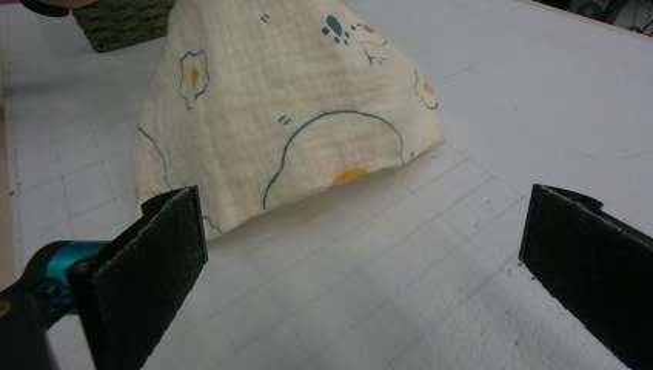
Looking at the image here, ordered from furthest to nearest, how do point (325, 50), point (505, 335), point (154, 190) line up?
point (154, 190)
point (325, 50)
point (505, 335)

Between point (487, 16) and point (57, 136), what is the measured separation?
1.357 feet

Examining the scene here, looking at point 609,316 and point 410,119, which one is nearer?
point 609,316

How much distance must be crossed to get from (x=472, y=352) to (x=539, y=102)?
20.1 cm

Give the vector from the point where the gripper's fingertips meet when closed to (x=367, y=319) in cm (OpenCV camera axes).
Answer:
(0.9, 5.2, 3.2)

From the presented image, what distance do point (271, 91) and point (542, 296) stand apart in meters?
0.156

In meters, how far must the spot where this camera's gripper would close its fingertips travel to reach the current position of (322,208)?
0.074

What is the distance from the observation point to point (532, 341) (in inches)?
5.36

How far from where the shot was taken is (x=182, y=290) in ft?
0.267

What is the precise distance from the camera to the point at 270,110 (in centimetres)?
16.1

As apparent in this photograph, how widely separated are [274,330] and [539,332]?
111 mm

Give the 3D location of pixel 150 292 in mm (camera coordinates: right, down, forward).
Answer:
(-36, 22, 68)

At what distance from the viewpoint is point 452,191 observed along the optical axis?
19.2 cm

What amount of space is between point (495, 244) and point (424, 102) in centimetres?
8.9

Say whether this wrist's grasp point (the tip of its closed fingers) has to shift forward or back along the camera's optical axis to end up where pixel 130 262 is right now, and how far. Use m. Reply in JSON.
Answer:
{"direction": "back", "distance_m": 0.049}

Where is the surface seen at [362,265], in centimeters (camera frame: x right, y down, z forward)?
(1.8, 3.9, 16.1)

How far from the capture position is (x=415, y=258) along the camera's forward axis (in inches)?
6.44

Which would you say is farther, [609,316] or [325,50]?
[325,50]

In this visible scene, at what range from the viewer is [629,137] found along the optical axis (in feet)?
0.721

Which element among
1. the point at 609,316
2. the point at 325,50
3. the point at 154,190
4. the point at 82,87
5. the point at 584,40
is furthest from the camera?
the point at 584,40

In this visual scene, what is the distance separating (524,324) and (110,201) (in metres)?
0.221

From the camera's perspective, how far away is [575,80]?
0.883 ft

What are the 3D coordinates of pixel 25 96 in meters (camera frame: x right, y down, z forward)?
(-0.246, -0.072, 0.272)

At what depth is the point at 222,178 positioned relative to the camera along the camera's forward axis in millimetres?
160

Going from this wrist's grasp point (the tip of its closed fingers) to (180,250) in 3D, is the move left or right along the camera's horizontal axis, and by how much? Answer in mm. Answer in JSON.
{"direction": "left", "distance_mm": 44}

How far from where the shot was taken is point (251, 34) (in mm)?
159

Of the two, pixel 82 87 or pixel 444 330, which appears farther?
pixel 82 87
